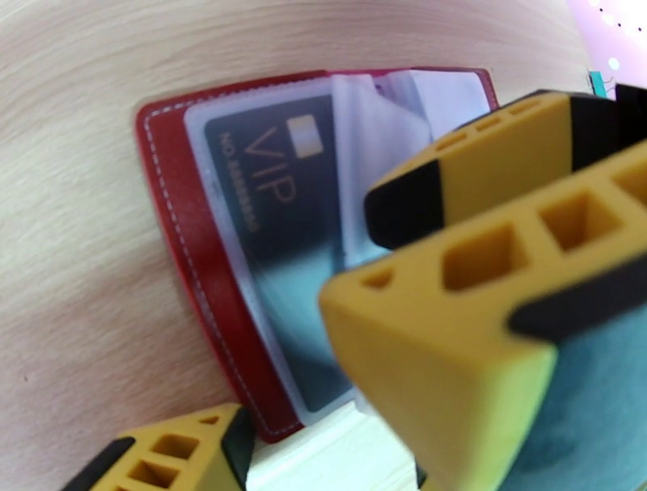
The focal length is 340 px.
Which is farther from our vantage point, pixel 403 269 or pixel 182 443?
pixel 182 443

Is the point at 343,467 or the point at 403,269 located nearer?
the point at 403,269

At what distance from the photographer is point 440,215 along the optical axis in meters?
0.081

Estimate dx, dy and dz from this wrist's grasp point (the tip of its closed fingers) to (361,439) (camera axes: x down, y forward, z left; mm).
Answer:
(25, 28, -11)

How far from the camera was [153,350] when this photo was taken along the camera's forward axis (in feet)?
0.258

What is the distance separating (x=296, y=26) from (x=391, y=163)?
0.057 m

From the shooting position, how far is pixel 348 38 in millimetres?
103

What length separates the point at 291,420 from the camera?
10.0 cm

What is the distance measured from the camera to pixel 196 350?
85 mm

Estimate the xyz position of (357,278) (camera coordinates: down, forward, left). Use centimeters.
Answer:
(0.4, 4.9, -0.4)

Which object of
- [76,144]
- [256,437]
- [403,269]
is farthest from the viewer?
[256,437]

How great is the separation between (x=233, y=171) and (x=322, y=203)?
2.7cm

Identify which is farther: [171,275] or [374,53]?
[374,53]

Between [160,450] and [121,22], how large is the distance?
0.374 ft

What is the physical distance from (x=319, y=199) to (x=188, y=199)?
0.037m

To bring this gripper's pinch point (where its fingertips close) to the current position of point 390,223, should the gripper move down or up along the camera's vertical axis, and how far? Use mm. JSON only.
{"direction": "up", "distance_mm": 56}

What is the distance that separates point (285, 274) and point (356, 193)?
33 millimetres

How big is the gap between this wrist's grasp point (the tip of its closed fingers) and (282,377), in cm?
2.0

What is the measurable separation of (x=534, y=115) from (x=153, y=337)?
0.361 feet

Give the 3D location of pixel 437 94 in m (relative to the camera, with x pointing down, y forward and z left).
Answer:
(-0.064, 0.122, -0.046)

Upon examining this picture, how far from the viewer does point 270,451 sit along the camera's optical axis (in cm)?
9.8

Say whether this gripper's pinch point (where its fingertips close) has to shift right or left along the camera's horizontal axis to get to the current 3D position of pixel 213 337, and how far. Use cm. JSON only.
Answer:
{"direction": "left", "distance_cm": 3.3}

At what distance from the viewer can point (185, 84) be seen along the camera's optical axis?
0.078 m

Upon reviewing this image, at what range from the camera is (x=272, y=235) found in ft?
0.299

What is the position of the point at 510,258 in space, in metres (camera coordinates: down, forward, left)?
(0.001, 0.039, -0.023)

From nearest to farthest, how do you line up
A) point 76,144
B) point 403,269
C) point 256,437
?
point 403,269 → point 76,144 → point 256,437

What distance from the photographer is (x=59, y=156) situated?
62 millimetres
